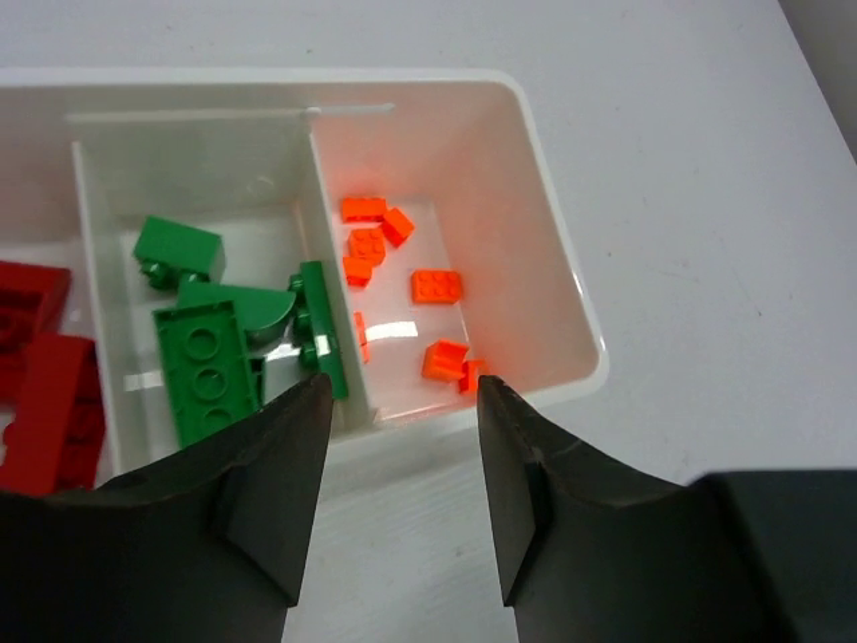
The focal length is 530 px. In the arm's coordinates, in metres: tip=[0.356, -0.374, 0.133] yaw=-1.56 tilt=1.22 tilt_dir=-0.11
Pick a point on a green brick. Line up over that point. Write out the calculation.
Green brick: at (209, 381)
Where the gripper would land: (374, 412)
Gap right in the image ~ -0.061 m
Gap up in the image ~ 0.013 m
Image right, in the arm's axes = (cos(yaw), sin(yaw)) = (cos(-1.56), sin(-1.56)) = (0.011, -1.000)
Image up, in the arm's axes = (-sin(yaw), cos(yaw)) = (1.000, 0.011)
Move = gap right * image right + gap up * image up = -0.061 * (0.011, -1.000) + 0.013 * (1.000, 0.011) = (0.012, 0.061) m
New position = tip + move = (0.356, -0.374) + (0.012, 0.061) = (0.368, -0.313) m
Length of the move = sqrt(0.012**2 + 0.061**2) = 0.062 m
Lined up before the move (within 0.02 m)? 0.062 >= 0.02, so no
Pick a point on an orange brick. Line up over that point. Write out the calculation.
Orange brick: at (433, 287)
Where the gripper would land: (374, 412)
Gap right in the image ~ 0.041 m
Gap up in the image ~ 0.077 m
Image right, in the arm's axes = (cos(yaw), sin(yaw)) = (cos(-1.56), sin(-1.56)) = (0.011, -1.000)
Image up, in the arm's axes = (-sin(yaw), cos(yaw)) = (1.000, 0.011)
Move = gap right * image right + gap up * image up = 0.041 * (0.011, -1.000) + 0.077 * (1.000, 0.011) = (0.077, -0.040) m
New position = tip + move = (0.356, -0.374) + (0.077, -0.040) = (0.433, -0.414) m
Length of the move = sqrt(0.077**2 + (-0.040)**2) = 0.087 m
Lined up before the move (within 0.02 m)? 0.087 >= 0.02, so no
